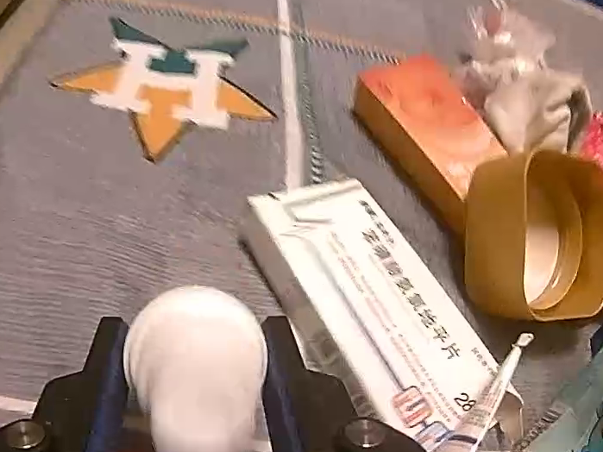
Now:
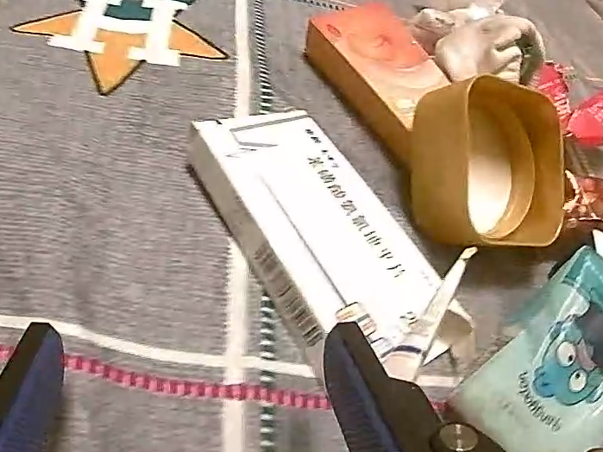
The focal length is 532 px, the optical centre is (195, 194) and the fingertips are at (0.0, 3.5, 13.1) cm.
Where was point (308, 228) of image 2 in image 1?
[365, 309]
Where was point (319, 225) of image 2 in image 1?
[375, 306]
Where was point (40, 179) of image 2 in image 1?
[88, 258]
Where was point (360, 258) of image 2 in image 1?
[415, 339]
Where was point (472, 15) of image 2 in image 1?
[517, 68]
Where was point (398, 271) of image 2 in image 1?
[452, 351]
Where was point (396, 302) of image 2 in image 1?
[451, 384]
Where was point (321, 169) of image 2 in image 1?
[377, 245]
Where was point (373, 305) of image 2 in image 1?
[429, 389]
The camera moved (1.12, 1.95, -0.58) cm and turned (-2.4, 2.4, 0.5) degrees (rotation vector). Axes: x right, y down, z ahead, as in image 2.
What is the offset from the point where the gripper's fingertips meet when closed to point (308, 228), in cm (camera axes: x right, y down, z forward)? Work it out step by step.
Match in image 1: (365, 309)
Lens distortion: too large to triangulate
Depth ≈ 17.3 cm
Right of the camera = (x - centre x) * depth / focal length = (308 - 195) * 17.3 / 532 = 3.7 cm
Down from the camera = (y - centre y) * depth / focal length = (228 - 194) * 17.3 / 532 = 1.1 cm
Offset = (right, down, depth) - fingertips = (3.7, 1.1, 17.3) - (0.0, 3.5, 13.1) = (3.7, -2.4, 4.2) cm
Is that point where the fingertips would close? no
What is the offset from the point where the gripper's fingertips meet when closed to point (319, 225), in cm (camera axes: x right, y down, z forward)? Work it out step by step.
Match in image 1: (375, 306)
Lens distortion: too large to triangulate
Depth ≈ 17.4 cm
Right of the camera = (x - centre x) * depth / focal length = (319 - 195) * 17.4 / 532 = 4.1 cm
Down from the camera = (y - centre y) * depth / focal length = (225 - 194) * 17.4 / 532 = 1.0 cm
Offset = (right, down, depth) - fingertips = (4.1, 1.0, 17.4) - (0.0, 3.5, 13.1) = (4.1, -2.5, 4.3) cm
Is that point where the fingertips would close? no
